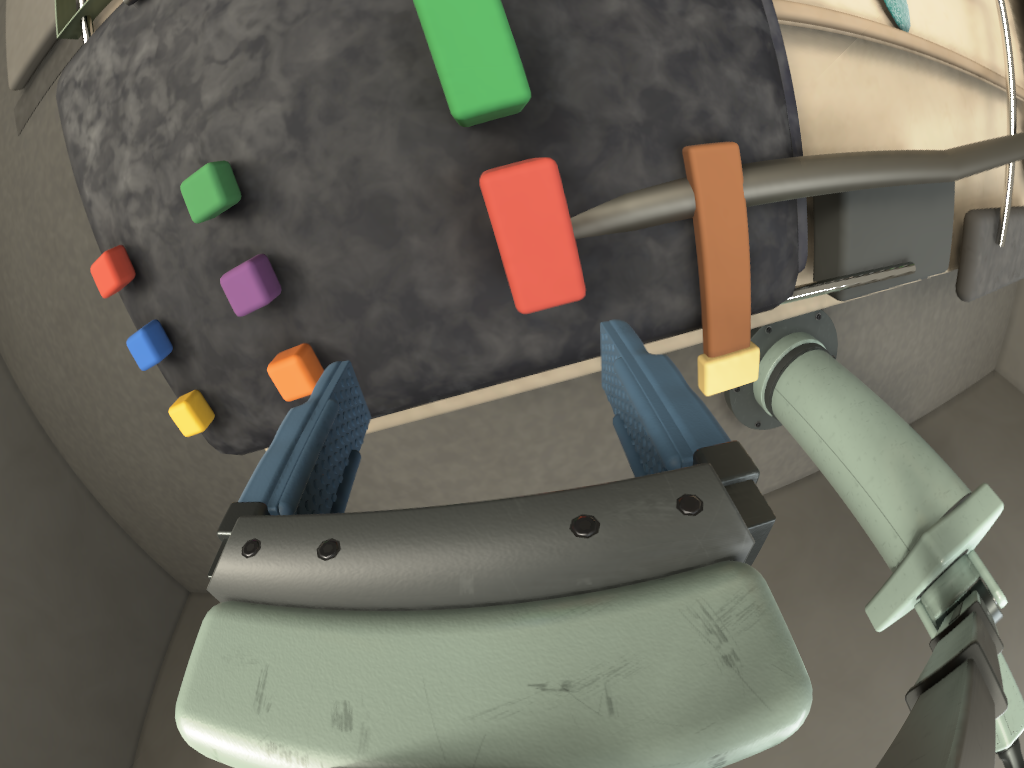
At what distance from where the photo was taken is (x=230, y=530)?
7.5cm

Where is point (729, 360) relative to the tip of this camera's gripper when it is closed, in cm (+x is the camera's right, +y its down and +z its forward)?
(26.4, -2.3, 26.8)

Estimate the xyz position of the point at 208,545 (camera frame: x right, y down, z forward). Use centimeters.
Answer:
(-154.4, 82.1, 153.6)

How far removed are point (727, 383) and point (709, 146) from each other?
26.9 cm

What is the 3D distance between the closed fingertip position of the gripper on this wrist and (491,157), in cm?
26.4

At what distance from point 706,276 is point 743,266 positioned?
4.7 centimetres

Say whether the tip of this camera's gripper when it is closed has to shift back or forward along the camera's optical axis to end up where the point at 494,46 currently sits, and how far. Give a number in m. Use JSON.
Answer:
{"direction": "forward", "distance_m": 0.060}

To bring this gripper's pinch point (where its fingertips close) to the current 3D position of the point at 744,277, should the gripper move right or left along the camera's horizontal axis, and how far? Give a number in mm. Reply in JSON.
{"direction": "right", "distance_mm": 263}

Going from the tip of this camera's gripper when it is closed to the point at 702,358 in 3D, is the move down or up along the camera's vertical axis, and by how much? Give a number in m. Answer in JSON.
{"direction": "up", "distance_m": 0.025}

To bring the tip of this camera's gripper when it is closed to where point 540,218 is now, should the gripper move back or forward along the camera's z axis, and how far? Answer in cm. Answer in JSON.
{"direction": "forward", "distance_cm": 13.2}

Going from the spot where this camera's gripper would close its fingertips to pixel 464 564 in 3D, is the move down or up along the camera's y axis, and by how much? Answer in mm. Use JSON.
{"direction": "down", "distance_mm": 32}

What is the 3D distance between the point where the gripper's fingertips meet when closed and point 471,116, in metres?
0.208

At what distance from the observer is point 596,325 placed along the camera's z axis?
42.2cm

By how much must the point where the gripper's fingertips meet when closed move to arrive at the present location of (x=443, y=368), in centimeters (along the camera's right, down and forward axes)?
(-6.2, -1.2, 28.5)

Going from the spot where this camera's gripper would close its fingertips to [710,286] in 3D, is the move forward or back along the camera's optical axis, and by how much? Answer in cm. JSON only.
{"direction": "forward", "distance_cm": 22.7}

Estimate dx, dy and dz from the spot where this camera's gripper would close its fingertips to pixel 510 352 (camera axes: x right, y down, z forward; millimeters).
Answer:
(11, -29, 280)

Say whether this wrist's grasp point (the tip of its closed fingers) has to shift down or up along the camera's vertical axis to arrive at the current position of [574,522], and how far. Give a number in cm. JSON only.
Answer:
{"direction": "down", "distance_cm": 2.6}

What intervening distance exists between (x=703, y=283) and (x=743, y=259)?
0.053 meters

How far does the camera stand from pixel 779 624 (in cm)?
3.9

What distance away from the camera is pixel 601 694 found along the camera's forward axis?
0.120 feet
